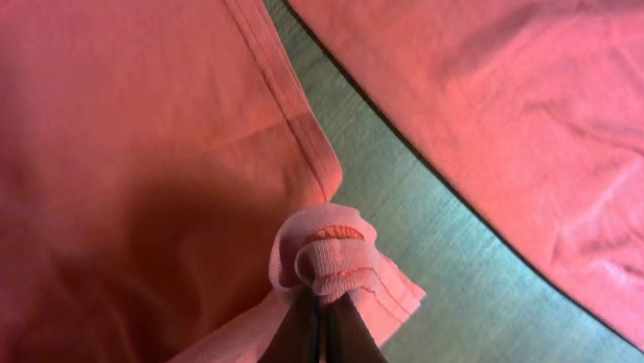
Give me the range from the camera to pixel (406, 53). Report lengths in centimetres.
In this image, the depth of pixel (406, 53) is roughly 19 centimetres.
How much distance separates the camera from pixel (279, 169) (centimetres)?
Pixel (279, 169) has a depth from the camera of 20 centimetres.
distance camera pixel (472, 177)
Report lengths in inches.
From where the picture was taken, pixel (472, 177) is about 8 inches away.
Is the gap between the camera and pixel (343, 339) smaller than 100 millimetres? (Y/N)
Y
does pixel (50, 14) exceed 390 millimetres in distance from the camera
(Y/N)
N
